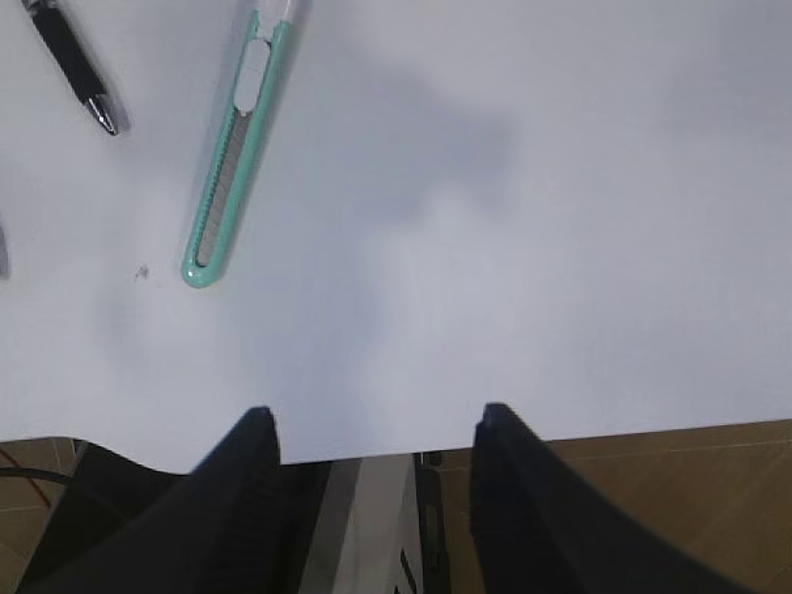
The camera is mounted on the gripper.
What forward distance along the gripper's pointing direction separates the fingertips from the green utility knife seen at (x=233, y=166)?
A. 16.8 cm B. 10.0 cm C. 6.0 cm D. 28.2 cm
A
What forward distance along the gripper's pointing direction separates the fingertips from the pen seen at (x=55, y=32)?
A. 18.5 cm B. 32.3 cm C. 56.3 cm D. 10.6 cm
A
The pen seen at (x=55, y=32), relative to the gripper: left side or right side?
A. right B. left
B
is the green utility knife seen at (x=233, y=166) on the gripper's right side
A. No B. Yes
A
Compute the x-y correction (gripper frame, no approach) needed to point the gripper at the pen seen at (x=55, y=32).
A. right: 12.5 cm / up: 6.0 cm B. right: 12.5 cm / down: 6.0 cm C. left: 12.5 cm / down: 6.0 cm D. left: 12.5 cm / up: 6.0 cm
D
